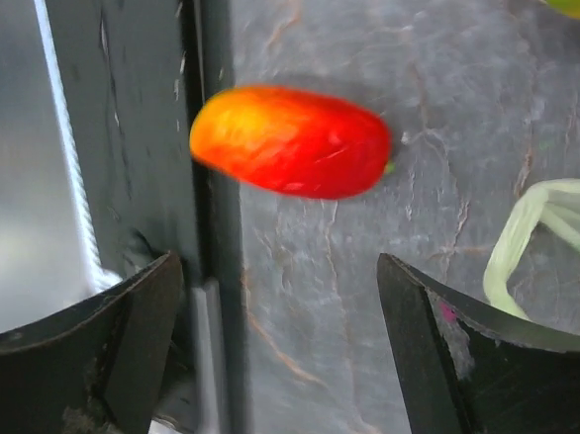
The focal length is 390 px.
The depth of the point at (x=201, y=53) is 25 cm.
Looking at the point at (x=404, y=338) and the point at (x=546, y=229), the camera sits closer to the point at (x=404, y=338).
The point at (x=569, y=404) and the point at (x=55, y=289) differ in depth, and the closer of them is the point at (x=569, y=404).
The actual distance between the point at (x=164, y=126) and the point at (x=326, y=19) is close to 13 cm.
